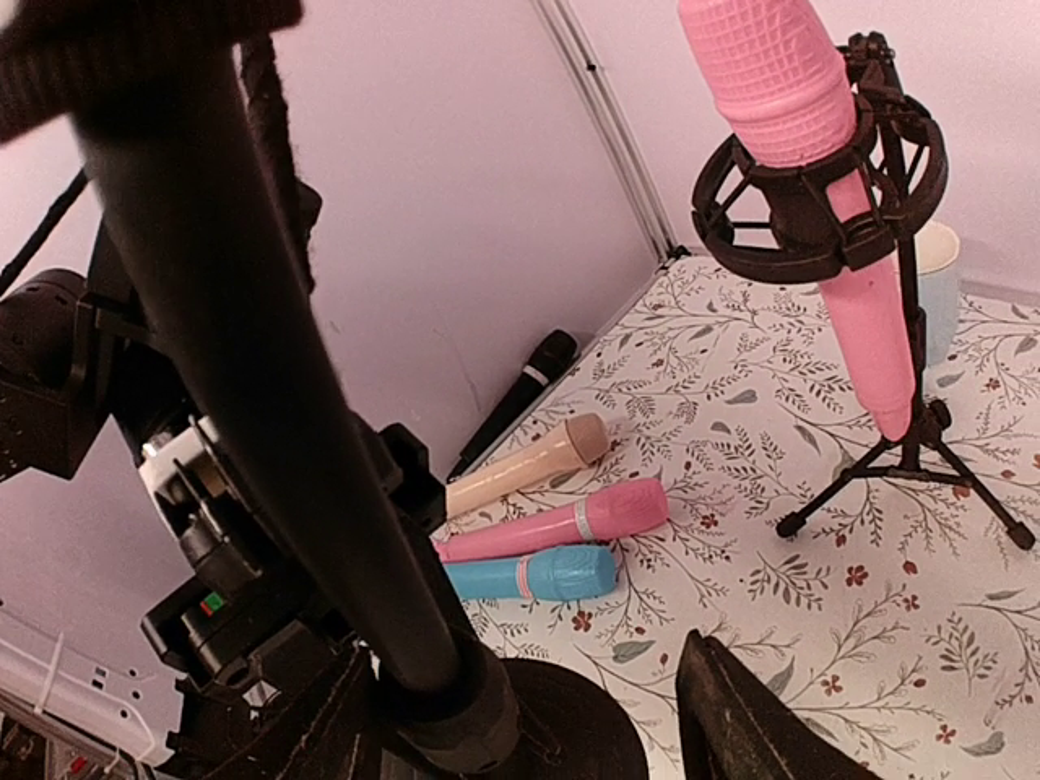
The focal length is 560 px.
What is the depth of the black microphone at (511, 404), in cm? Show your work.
Actual size: about 23.0 cm
Endpoints: (449, 476), (571, 336)
Size in pixels = sqrt((571 - 449)^2 + (476 - 336)^2) = 186 px
Depth = focal length * actual size / size in pixels = 560 * 23.0 / 186 = 69.2 cm
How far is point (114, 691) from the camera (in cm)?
27.0
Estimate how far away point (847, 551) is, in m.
0.33
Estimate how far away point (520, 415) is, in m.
0.66
